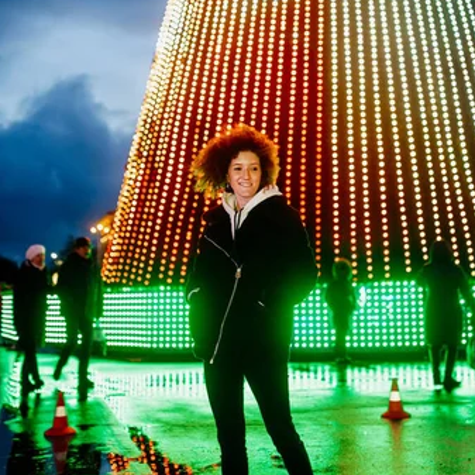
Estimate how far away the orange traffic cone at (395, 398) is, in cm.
771.9
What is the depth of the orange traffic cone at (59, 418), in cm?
713.3
